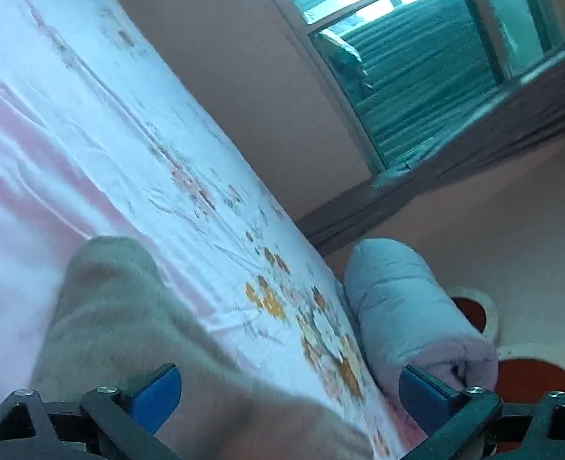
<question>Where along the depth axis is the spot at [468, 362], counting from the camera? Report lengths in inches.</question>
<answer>33.6 inches</answer>
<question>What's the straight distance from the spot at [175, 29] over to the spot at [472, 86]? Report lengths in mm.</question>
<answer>1445 millimetres</answer>
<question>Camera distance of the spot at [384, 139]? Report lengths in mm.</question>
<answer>1778 millimetres</answer>
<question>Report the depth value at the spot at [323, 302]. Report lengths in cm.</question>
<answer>92.8 centimetres</answer>
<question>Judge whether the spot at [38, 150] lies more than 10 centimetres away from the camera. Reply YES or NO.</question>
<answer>YES</answer>
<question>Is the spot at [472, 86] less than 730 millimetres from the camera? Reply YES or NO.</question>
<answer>NO</answer>
